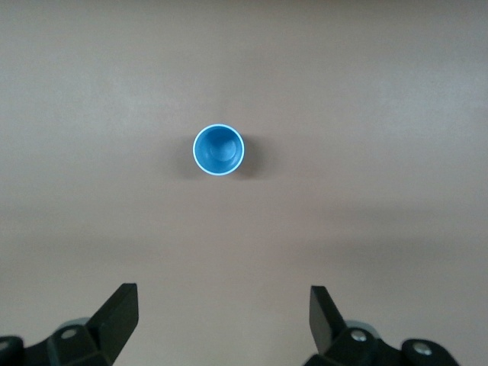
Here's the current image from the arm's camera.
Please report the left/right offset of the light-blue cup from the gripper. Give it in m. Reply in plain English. 0.035m left, roughly.
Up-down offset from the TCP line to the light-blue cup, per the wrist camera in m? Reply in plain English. Estimate: 0.088m up.
